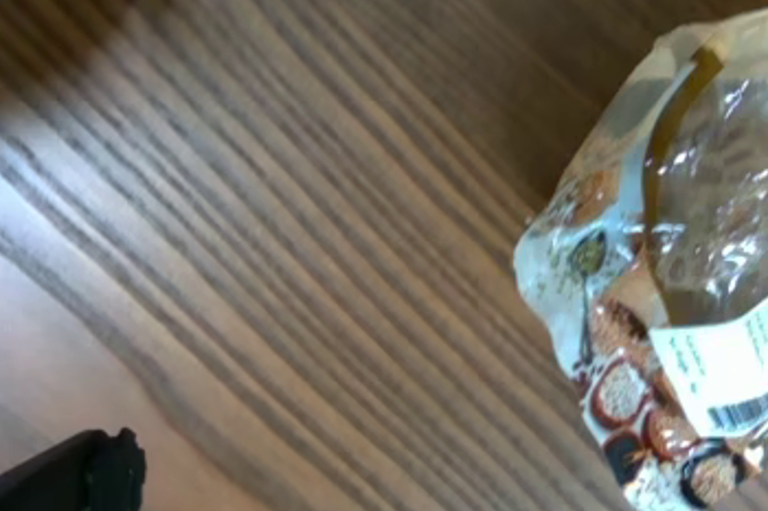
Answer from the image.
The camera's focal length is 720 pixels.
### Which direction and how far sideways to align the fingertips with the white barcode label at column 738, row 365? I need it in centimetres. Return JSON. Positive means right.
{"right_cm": 6.4}

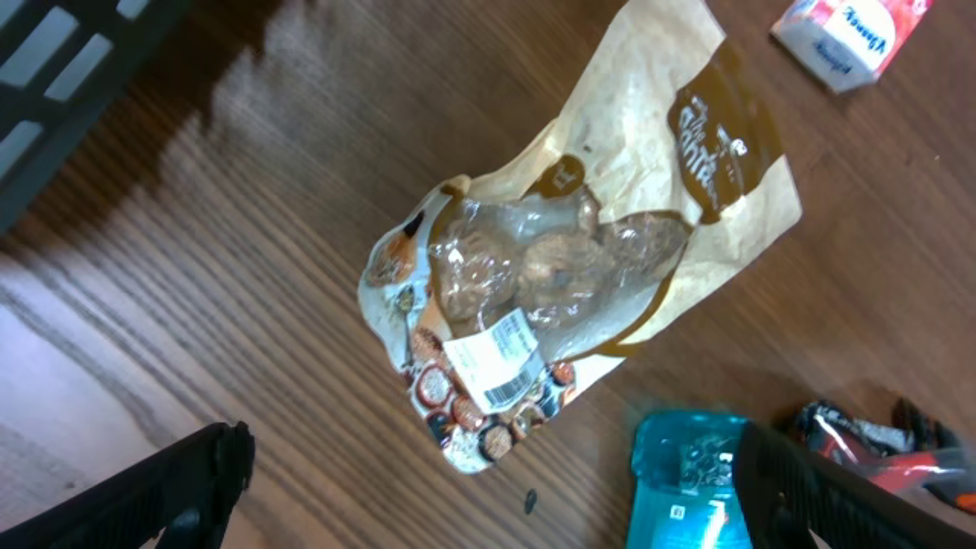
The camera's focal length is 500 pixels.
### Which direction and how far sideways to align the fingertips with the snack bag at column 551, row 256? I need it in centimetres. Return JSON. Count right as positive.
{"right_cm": 2.7}

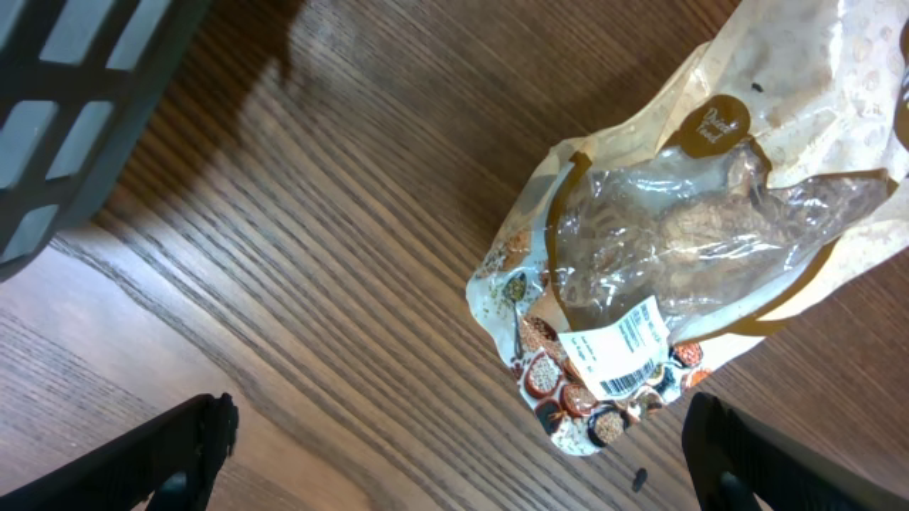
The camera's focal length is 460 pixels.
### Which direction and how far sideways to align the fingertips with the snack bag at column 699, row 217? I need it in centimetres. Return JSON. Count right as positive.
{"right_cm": 8.4}

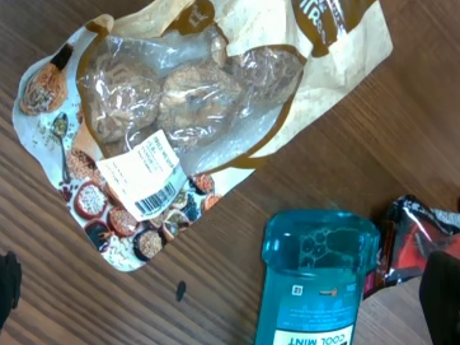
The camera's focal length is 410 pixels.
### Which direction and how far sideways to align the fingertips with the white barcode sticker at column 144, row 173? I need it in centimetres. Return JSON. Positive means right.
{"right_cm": -3.8}

